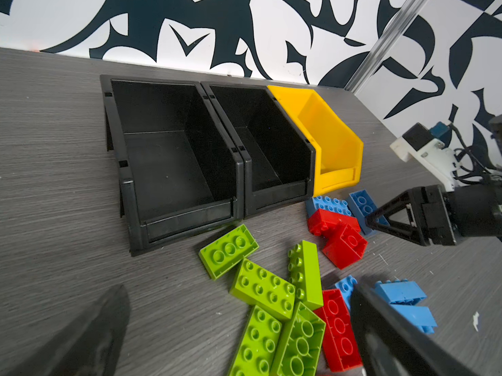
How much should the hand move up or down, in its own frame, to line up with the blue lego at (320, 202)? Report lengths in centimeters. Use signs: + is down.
10.5
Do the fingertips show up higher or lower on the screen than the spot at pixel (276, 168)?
lower
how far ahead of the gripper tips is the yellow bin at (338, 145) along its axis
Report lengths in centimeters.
31.4
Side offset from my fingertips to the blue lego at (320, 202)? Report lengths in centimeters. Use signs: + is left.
-13.0
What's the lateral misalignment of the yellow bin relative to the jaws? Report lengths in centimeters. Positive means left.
-18.7
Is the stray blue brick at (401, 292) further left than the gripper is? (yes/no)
no
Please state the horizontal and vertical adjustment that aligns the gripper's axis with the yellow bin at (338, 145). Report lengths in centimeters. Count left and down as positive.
[-18.7, 5.9]
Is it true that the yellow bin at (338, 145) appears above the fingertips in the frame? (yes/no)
yes
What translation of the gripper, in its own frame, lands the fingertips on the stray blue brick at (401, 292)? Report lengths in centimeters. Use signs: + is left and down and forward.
[-20.2, 16.0, 11.8]
